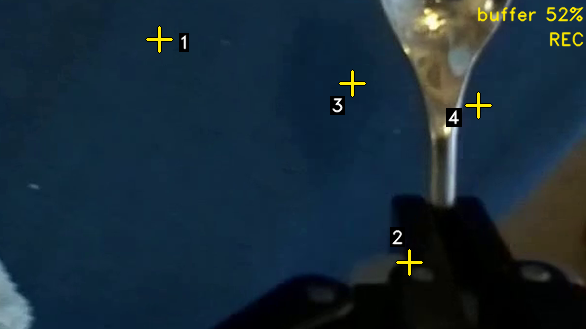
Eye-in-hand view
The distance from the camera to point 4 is 28 centimetres.
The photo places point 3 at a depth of 27 centimetres.
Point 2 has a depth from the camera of 13 centimetres.
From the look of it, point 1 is 25 centimetres from the camera.
